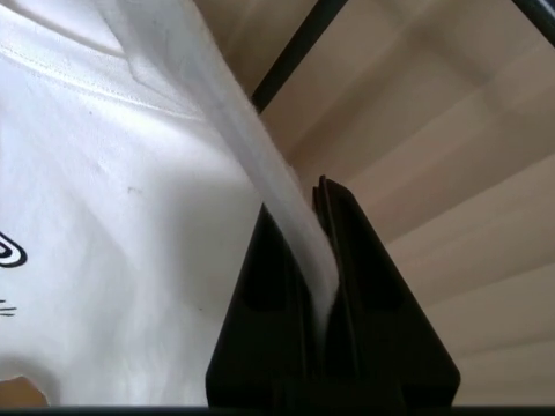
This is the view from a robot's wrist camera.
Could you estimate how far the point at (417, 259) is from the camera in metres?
0.75
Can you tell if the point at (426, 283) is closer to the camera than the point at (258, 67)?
No.
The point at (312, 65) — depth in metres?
0.61
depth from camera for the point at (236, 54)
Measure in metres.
0.68
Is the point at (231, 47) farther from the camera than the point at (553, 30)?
Yes.
